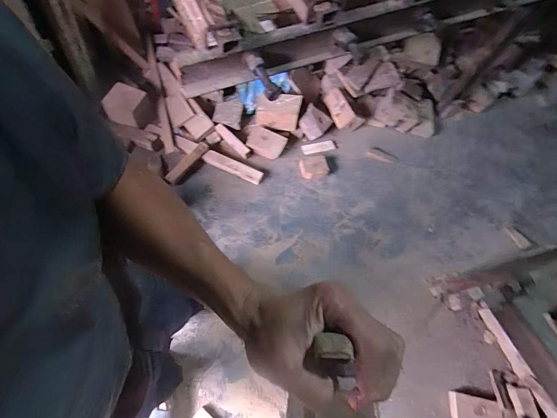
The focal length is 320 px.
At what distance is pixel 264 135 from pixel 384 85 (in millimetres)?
785

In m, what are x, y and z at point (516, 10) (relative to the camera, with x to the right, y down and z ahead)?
(0.890, -0.750, 1.303)

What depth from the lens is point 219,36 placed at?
89.4 cm

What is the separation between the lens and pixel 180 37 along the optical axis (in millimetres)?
2110

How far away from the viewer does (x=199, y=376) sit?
1.207 meters

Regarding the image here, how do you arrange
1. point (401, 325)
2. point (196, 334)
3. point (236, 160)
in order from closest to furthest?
point (196, 334)
point (401, 325)
point (236, 160)

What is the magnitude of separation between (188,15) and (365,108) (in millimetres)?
1152

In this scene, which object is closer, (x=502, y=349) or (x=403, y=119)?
(x=502, y=349)

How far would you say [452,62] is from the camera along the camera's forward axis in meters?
1.974

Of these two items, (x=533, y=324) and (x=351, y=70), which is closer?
(x=533, y=324)

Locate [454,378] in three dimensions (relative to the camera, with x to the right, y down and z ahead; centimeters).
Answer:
(67.4, 65.6, 131.3)

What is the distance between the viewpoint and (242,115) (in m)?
1.721

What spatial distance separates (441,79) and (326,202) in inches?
42.59

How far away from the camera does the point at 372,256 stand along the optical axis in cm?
151.4

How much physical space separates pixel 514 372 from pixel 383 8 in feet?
4.668

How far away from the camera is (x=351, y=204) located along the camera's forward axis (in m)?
1.609

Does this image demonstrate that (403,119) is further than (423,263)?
Yes

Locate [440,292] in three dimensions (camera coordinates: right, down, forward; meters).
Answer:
(0.696, 0.364, 1.468)

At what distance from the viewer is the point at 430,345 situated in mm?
1371

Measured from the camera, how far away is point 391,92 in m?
1.779

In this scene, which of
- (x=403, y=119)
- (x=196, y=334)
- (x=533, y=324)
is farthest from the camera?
(x=403, y=119)

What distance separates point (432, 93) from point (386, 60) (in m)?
0.316

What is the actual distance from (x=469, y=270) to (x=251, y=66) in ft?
4.152
